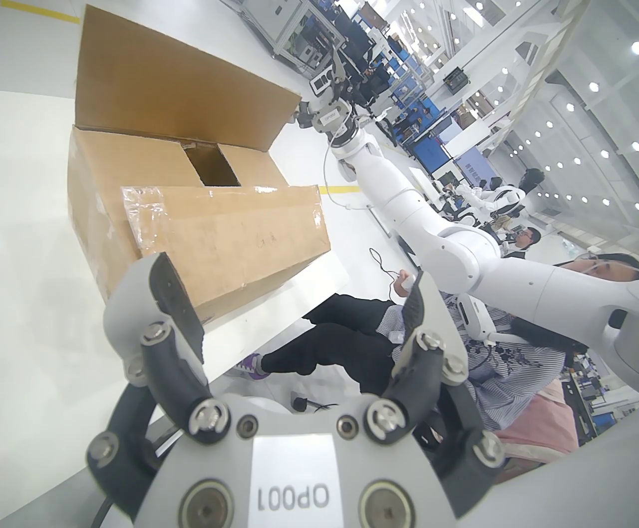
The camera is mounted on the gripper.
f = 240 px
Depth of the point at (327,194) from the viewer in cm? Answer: 251 cm
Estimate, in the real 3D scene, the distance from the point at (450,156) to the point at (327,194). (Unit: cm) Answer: 567 cm
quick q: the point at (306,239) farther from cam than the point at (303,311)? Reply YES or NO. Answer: NO
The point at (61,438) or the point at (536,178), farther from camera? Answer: The point at (536,178)
